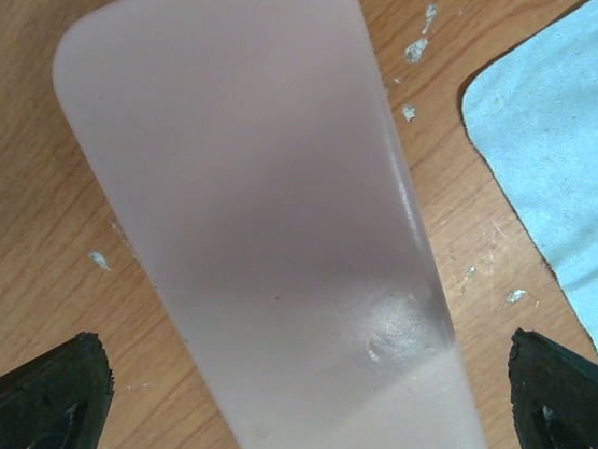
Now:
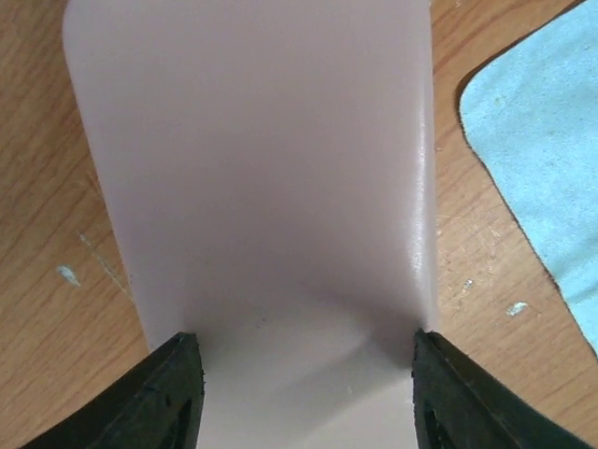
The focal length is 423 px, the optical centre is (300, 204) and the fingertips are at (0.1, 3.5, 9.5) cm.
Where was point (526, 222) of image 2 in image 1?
[524, 213]
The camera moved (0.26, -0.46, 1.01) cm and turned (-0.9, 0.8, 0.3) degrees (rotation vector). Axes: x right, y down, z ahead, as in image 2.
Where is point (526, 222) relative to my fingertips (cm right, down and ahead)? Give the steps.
Same point in image 1: (524, 213)
Lens distortion: small
Without the rotation = (524, 213) rotated by (0.9, -0.8, -0.3) degrees = (516, 205)
Parallax in y = 205 - 222 = -17 px
Pixels from centre = 205 - 204 = 1 px
Depth = (focal length * move down - pixels from centre * move ahead) / parallax = (423 * (-0.46) - 1 * 1.01) / (-17) = (-194.58 - 1.01) / (-17) = -195.59 / (-17) = 11.5 cm
Right of the camera = (x - centre x) * depth / focal length = (526 - 300) * 11.5 / 423 = 6.1 cm
Down from the camera = (y - centre y) * depth / focal length = (222 - 204) * 11.5 / 423 = 0.5 cm
From the fingertips = (right, down, depth) - fingertips = (6.1, 0.5, 11.5) - (0.1, 3.5, 9.5) = (6.0, -3.0, 2.0) cm
If I closed now, would that point be between the fingertips? no
